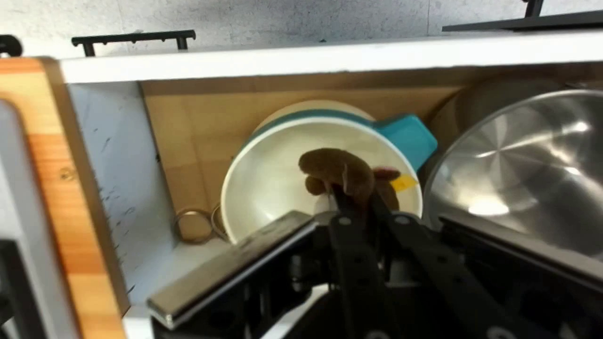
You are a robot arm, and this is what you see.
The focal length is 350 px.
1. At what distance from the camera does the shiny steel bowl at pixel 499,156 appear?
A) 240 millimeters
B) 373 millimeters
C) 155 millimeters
A
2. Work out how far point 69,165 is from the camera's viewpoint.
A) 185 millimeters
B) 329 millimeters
A
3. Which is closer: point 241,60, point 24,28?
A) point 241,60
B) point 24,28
A
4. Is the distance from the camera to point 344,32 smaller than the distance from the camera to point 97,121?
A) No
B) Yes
A
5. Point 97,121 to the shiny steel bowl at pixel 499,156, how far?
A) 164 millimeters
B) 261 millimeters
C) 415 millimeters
B
